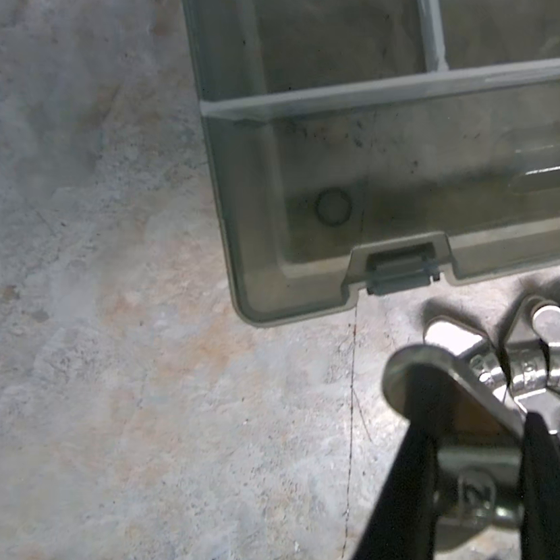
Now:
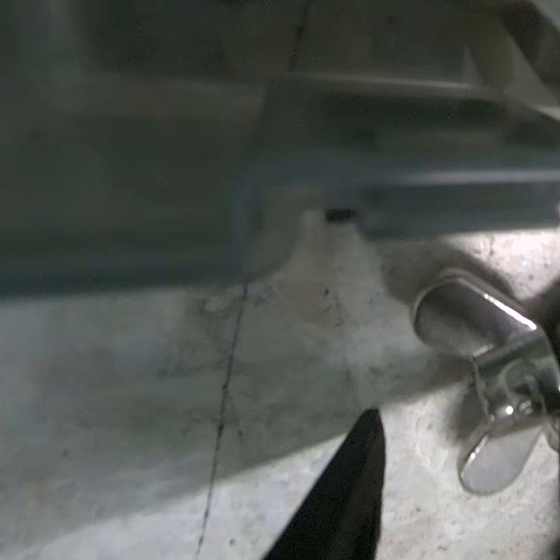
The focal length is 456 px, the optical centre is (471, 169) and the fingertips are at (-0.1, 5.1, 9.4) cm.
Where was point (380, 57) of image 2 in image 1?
[392, 231]
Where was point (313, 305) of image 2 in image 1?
[383, 343]
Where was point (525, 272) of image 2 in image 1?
[482, 314]
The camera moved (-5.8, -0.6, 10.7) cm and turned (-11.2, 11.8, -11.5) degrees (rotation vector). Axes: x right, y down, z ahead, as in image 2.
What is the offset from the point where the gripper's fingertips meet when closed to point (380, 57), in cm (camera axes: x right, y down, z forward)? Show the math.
Match in image 1: (392, 231)
Lens distortion: small
Without the rotation = (392, 231) rotated by (11.2, -11.8, 11.5) degrees = (289, 115)
Parallax in x = 289 - 380 = -91 px
Pixels from centre = 289 - 471 = -182 px
Depth = (focal length × move right - pixels from centre × move ahead) / parallax = (456 × (-5.8) - (-182) × 10.7) / (-91) = (-2644.8 - (-1947.4)) / (-91) = -697.4 / (-91) = 7.7 cm
Right of the camera ≈ -1.5 cm
Down from the camera ≈ -1.7 cm
From the fingertips = (right, down, depth) - fingertips = (-1.5, -1.7, 7.7) - (-0.1, 5.1, 9.4) = (-1.4, -6.8, -1.7) cm
Would closing now pinch that exact spot? no
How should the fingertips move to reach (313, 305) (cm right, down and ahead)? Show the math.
Match in image 1: (383, 343)
Lens distortion: small, but non-square pixels can throw off triangulation
Depth ≈ 8.9 cm
Right of the camera ≈ -3.1 cm
Down from the camera ≈ 2.5 cm
From the fingertips = (right, down, depth) - fingertips = (-3.1, 2.5, 8.9) - (-0.1, 5.1, 9.4) = (-3.0, -2.6, -0.5) cm
Would closing now pinch that exact spot? no
